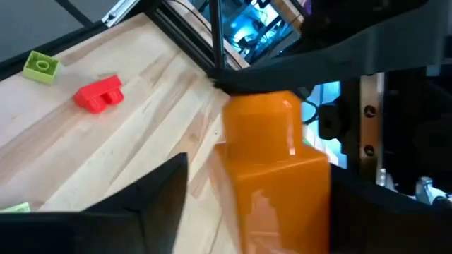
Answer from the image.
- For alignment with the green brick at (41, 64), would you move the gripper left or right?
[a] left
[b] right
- a
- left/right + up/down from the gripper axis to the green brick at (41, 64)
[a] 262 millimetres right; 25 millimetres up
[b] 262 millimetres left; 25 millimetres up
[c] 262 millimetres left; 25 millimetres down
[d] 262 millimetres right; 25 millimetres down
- b
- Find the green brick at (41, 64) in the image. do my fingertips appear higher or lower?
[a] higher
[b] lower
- b
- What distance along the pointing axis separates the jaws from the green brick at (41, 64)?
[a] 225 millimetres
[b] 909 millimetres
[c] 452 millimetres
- a
